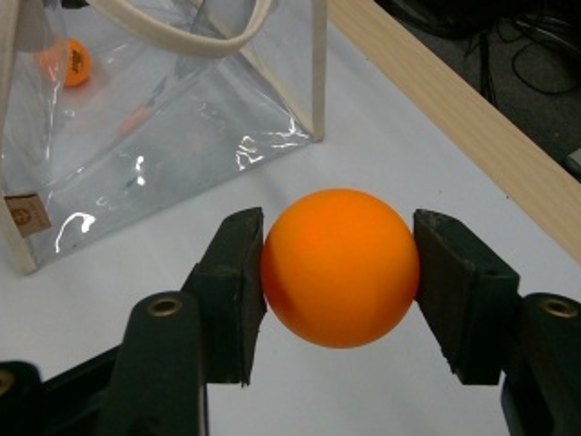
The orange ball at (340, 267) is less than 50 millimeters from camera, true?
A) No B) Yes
A)
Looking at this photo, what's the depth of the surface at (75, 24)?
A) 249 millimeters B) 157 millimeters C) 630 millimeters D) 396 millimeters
D)
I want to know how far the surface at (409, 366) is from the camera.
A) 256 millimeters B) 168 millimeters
A)
